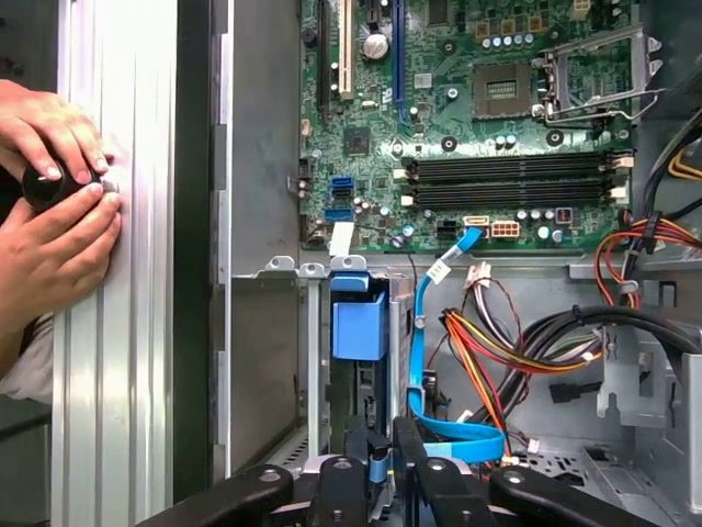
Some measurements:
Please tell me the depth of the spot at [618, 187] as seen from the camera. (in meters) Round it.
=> 0.29
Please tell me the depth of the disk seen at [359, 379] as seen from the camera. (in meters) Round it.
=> 0.21
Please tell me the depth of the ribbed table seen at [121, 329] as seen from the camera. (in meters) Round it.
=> 0.42
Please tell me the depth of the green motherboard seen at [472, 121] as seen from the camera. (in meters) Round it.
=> 0.33
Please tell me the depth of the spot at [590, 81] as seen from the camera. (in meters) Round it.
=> 0.31
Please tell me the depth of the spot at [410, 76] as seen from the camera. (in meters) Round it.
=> 0.34
